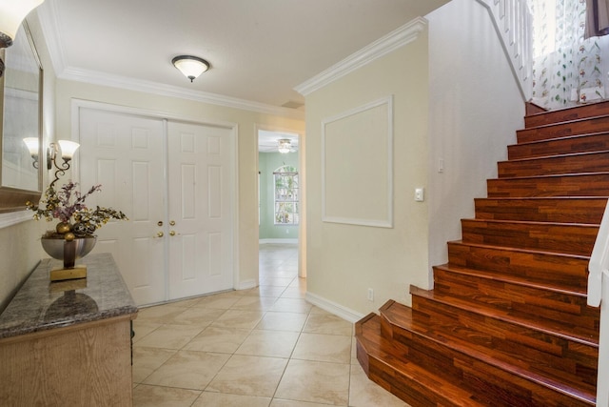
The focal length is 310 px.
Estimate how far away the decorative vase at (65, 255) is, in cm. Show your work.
Edge pixels: (40, 241), (96, 241)
Physical span ≈ 30.5 cm
Span in the image = 96 - 40 = 56 px
Depth = focal length × physical span / span in the image = 310 × 30.5 / 56 = 168.8 cm
